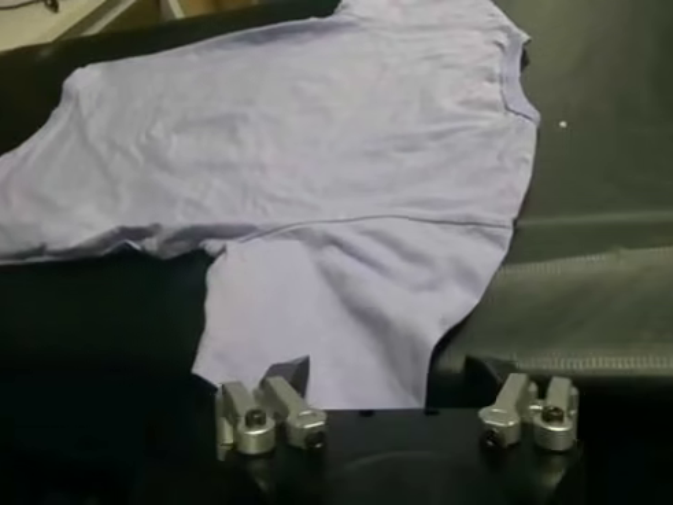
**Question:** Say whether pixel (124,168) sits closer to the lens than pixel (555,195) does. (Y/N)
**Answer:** N

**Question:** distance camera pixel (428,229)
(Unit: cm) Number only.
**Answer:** 29.3

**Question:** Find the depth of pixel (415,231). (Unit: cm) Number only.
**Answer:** 29.4

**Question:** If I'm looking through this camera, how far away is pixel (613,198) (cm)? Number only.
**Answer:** 27.6

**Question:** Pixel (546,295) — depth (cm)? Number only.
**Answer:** 24.4

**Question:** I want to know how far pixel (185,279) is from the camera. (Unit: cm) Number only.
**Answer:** 32.9

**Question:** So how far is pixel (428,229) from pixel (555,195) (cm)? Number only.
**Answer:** 8.8

